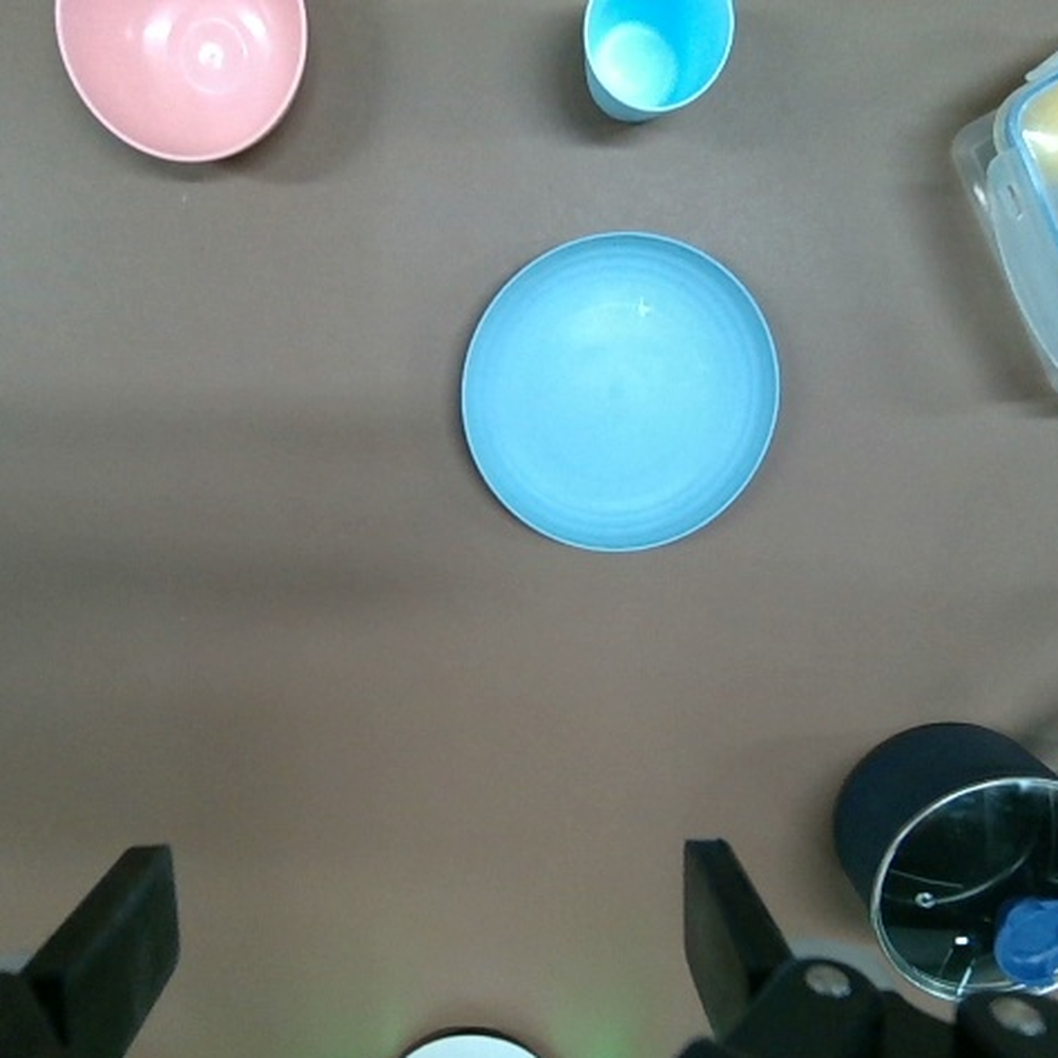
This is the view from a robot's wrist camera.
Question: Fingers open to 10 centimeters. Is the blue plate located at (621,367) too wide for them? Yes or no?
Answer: Yes

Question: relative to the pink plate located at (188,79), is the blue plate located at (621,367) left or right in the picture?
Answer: Right

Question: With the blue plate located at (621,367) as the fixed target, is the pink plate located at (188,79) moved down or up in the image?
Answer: Down

